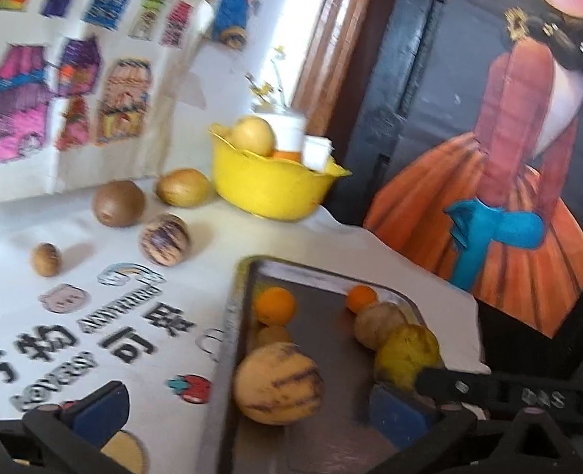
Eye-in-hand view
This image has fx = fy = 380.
The real-world distance between point (30, 43) and point (265, 213) is approximately 14.9 inches.
From the lens, point (360, 111) is about 32.6 inches away.
Point (367, 130) has a depth from the camera of 32.9 inches.
The depth of point (101, 159) is 15.3 inches.
Along the camera's viewing axis, point (100, 123) is 14.5 inches out.
